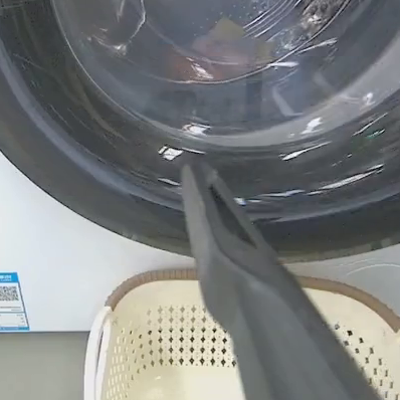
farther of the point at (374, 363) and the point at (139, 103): The point at (374, 363)
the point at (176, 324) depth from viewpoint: 61 cm
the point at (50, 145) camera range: 42 cm
